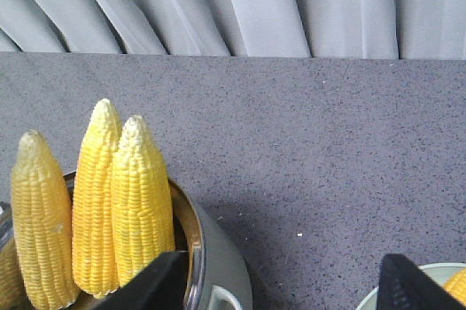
1. Should a person facing the camera turn right to look at the cob?
A) no
B) yes
B
2. Suppose you stand behind the camera facing the same way. Which shoulder, left or right, is the cob closer to?
A) right
B) left
B
